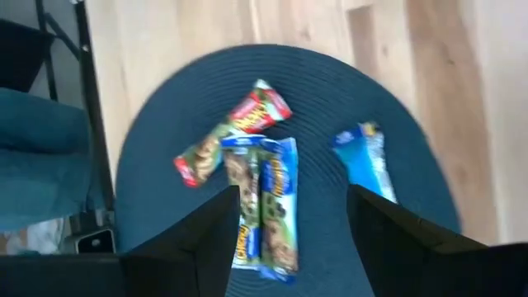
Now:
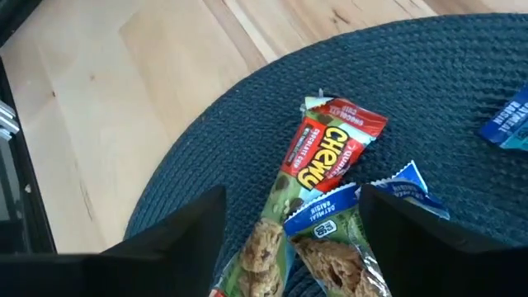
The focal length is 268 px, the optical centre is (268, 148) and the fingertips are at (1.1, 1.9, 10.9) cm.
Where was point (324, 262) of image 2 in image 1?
[232, 165]
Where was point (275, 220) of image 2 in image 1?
[217, 137]
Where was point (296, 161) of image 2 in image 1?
[237, 113]
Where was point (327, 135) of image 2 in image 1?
[257, 107]
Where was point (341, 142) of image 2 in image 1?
[263, 113]
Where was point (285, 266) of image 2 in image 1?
[216, 159]
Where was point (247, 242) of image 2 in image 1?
[200, 142]
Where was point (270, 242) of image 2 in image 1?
[210, 145]
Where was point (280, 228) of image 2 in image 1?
[217, 141]
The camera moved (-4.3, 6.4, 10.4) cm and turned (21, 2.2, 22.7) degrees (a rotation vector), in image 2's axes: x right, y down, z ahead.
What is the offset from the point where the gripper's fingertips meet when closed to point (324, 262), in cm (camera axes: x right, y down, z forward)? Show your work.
Match in image 1: (232, 165)
Lens distortion: small
With the camera's turn undone = (232, 165) rotated by (-21, -2.2, -22.7) degrees = (249, 285)
Disparity in x = 249 - 324 = -75 px
Pixels from centre = 249 - 268 = -19 px
Depth = (focal length * move right - pixels from centre * move ahead) / disparity = (268 * (-4.3) - (-19) * 10.4) / (-75) = (-1152.4 - (-197.6)) / (-75) = -954.8 / (-75) = 12.7 cm
Right of the camera = (x - centre x) * depth / focal length = (324 - 268) * 12.7 / 268 = 2.7 cm
Down from the camera = (y - centre y) * depth / focal length = (262 - 148) * 12.7 / 268 = 5.4 cm
From the fingertips = (right, down, depth) - fingertips = (2.7, 5.4, 12.7) - (1.1, 1.9, 10.9) = (1.6, 3.5, 1.8) cm
Is that point where the fingertips would close? no
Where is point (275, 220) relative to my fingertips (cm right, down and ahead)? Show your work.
Match in image 1: (217, 137)
Lens distortion: small
With the camera's turn undone = (217, 137) rotated by (-21, -2.2, -22.7) degrees = (223, 261)
Disparity in x = 223 - 275 = -52 px
Pixels from centre = 223 - 268 = -45 px
Depth = (focal length * move right - pixels from centre * move ahead) / disparity = (268 * (-4.3) - (-45) * 10.4) / (-52) = (-1152.4 - (-468)) / (-52) = -684.4 / (-52) = 13.2 cm
Right of the camera = (x - centre x) * depth / focal length = (275 - 268) * 13.2 / 268 = 0.3 cm
Down from the camera = (y - centre y) * depth / focal length = (220 - 148) * 13.2 / 268 = 3.5 cm
From the fingertips = (right, down, depth) - fingertips = (0.3, 3.5, 13.2) - (1.1, 1.9, 10.9) = (-0.8, 1.6, 2.3) cm
Is that point where the fingertips would close? no
